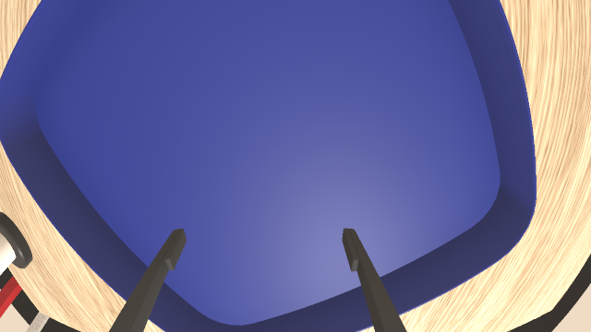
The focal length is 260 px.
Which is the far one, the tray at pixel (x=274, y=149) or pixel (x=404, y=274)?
pixel (x=404, y=274)
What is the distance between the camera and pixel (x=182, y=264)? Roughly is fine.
21 cm
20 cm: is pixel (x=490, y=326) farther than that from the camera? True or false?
true
